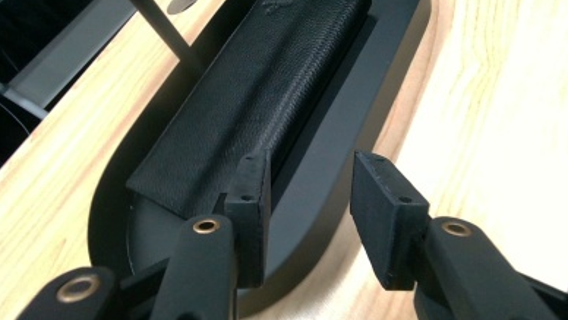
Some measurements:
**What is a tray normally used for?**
It is used to hold or carry items together.

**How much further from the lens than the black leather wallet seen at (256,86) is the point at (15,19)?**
The gap is 1122 millimeters.

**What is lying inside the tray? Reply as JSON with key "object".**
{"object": "black leather-look case"}

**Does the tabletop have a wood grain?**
Yes, light wood grain.

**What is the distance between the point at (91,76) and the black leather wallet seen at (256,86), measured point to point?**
They're about 264 millimeters apart.

